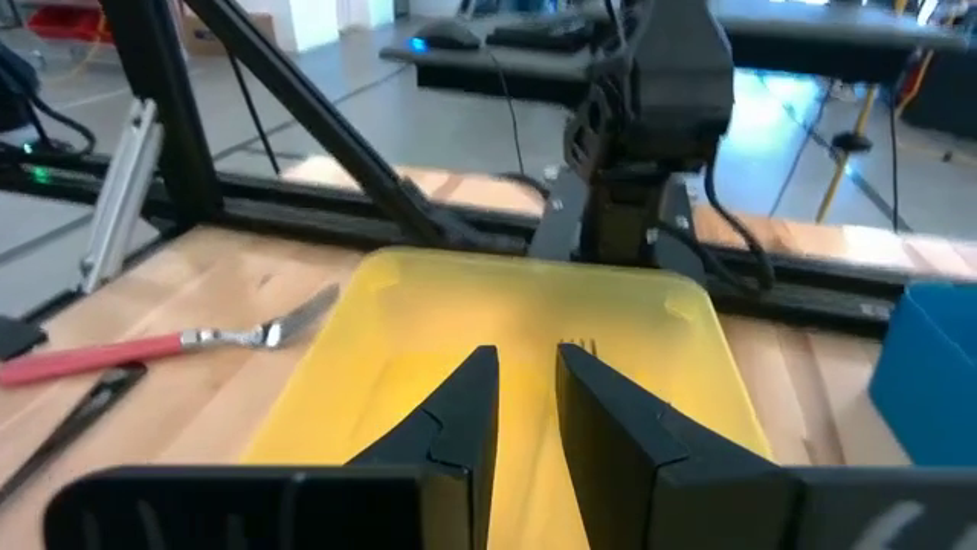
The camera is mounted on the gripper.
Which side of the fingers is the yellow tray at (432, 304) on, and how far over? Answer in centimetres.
4.3 centimeters to the left.

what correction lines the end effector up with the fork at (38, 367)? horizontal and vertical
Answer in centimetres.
27.3 centimeters to the left, then 9.5 centimeters down.

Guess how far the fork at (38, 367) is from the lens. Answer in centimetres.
28.8 centimeters.

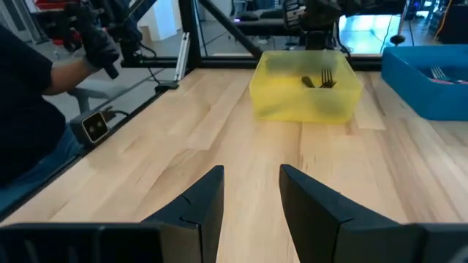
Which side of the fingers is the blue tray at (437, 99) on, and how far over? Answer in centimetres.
31.4 centimeters to the right.

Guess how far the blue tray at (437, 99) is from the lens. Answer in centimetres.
37.2 centimeters.

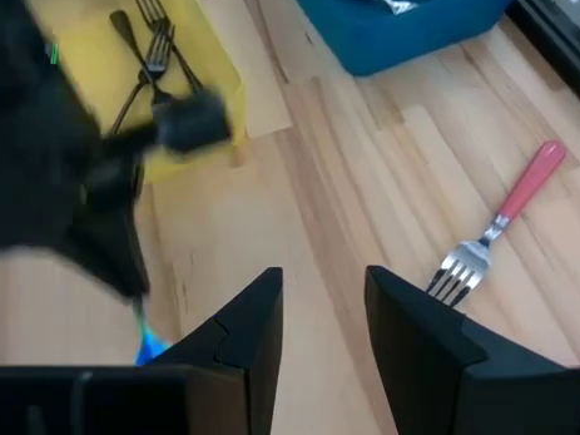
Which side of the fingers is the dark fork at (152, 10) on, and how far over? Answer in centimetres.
16.5 centimeters to the left.

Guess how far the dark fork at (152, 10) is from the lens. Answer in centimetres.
44.5 centimeters.

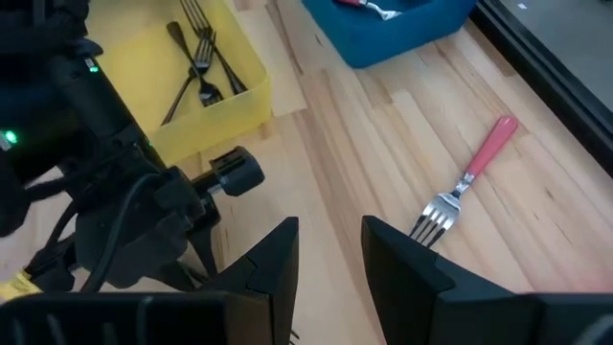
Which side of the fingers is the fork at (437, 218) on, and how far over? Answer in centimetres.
10.9 centimeters to the right.

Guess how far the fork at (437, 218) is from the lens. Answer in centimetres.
27.9 centimeters.

